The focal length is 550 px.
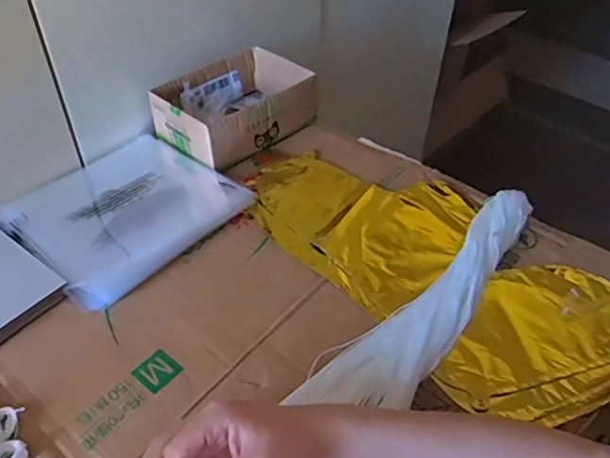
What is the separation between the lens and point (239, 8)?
86.3 cm

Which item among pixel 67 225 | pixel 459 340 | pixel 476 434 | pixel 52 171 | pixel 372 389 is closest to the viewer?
pixel 476 434

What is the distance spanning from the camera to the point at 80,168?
0.686 m

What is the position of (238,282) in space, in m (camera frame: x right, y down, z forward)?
(-0.068, 0.054, 0.554)

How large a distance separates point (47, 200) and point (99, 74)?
25.5 centimetres

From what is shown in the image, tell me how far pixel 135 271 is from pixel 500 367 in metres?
0.363

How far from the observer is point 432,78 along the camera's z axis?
1.429m

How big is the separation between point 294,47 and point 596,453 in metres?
0.750

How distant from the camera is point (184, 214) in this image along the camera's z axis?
62.3 cm

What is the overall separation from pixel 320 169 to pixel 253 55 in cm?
22.9

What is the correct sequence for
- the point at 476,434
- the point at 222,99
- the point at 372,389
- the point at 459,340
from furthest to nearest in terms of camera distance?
the point at 222,99 → the point at 459,340 → the point at 372,389 → the point at 476,434

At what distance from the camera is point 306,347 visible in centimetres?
49.9

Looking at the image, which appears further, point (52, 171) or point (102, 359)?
point (52, 171)

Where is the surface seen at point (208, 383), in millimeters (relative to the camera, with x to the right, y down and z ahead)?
(-83, 133, 469)

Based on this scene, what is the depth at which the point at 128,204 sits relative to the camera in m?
0.623

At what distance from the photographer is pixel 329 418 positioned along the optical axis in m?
0.375

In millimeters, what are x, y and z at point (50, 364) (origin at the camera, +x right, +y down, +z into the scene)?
(-226, 120, 476)

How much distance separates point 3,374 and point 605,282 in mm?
598

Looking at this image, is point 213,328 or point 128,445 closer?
point 128,445

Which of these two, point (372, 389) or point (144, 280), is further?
point (144, 280)

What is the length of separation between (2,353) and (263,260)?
0.260 m

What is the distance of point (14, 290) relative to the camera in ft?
1.729

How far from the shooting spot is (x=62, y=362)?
0.478 metres
